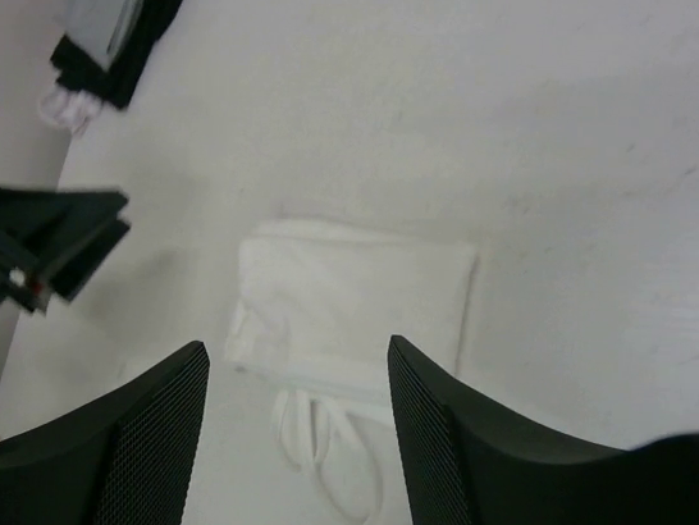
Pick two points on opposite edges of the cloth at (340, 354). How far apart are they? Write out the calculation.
Actual size ≈ 16.3 cm
Endpoints: (318, 494), (361, 230)
Size in pixels = √((361 - 318)² + (494 - 230)²) = 267 px
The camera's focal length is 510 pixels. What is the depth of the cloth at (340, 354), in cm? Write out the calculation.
Depth = focal length · actual size / size in pixels = 510 · 16.3 / 267 = 31.1 cm
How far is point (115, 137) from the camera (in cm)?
59.0
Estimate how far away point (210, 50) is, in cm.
49.7
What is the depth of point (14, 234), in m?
0.313
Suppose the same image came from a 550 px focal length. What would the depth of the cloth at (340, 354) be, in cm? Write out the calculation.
Depth = focal length · actual size / size in pixels = 550 · 16.3 / 267 = 33.6 cm
